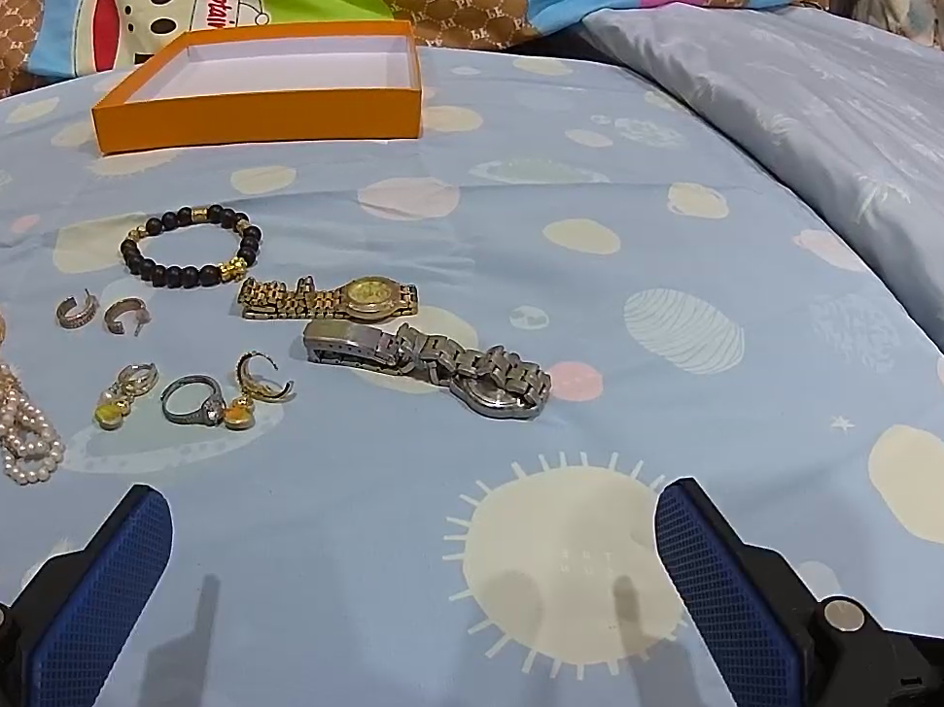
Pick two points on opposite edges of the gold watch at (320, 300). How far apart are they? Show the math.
Real size ≈ 6.6 cm
Edge pixels: (238, 300), (417, 300)
Size in the image = 417 - 238 = 179 px
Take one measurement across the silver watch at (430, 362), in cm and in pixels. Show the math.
Real size ≈ 8.3 cm
Edge pixels: (307, 323), (547, 399)
Size in the image = √((547 - 307)² + (399 - 323)²) = 252 px
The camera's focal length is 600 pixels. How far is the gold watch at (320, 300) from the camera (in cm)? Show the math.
Distance = focal length · real size / size in the image = 600 · 6.6 / 179 = 22.1 cm
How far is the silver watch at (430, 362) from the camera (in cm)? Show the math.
Distance = focal length · real size / size in the image = 600 · 8.3 / 252 = 19.8 cm
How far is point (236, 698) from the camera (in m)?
0.116
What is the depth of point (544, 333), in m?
0.212
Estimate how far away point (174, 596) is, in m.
0.134
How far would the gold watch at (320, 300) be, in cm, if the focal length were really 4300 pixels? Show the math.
Distance = focal length · real size / size in the image = 4300 · 6.6 / 179 = 158.5 cm
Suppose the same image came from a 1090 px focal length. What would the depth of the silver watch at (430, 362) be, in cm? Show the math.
Distance = focal length · real size / size in the image = 1090 · 8.3 / 252 = 35.9 cm
